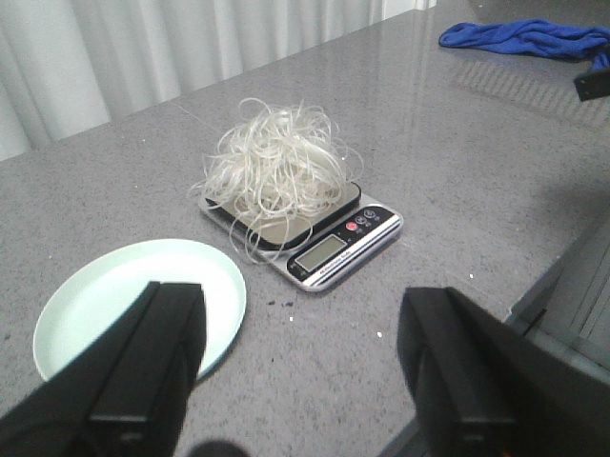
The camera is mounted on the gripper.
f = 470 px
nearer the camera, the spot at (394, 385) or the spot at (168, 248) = The spot at (394, 385).
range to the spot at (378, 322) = 423mm.
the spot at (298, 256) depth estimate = 463mm.
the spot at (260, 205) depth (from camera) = 480mm.
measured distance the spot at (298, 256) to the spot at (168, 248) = 140mm.
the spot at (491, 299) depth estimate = 438mm.
